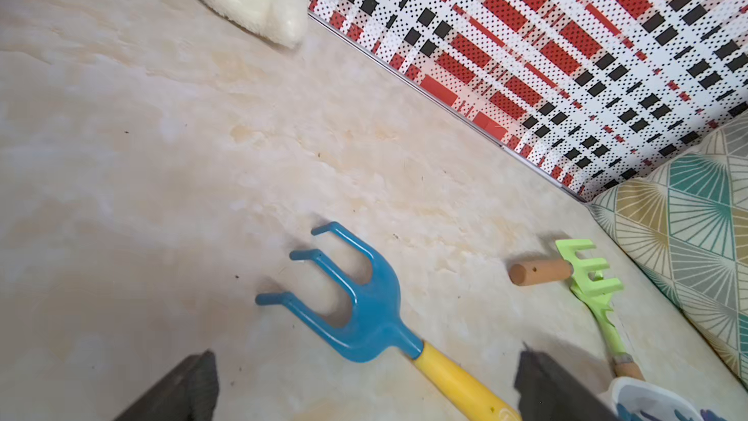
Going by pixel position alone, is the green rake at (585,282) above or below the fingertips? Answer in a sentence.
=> The green rake at (585,282) appears above the fingertips in the photo.
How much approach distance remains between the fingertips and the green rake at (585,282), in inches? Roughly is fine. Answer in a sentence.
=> Looking down the gripper's axis, the fingertips are behind the green rake at (585,282) by 10 inches.
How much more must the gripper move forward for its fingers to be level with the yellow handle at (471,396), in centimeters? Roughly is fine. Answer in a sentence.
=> The fingertips would come level with the yellow handle at (471,396) after a forward move of 9 centimeters.
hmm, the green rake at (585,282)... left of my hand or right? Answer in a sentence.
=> The lateral correction needed for the green rake at (585,282) is to the right.
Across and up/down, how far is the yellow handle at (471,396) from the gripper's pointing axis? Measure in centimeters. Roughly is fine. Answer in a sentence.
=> Aligning the claw with the yellow handle at (471,396) in gripper coordinates takes 7 centimeters to the right and 15 centimeters down.
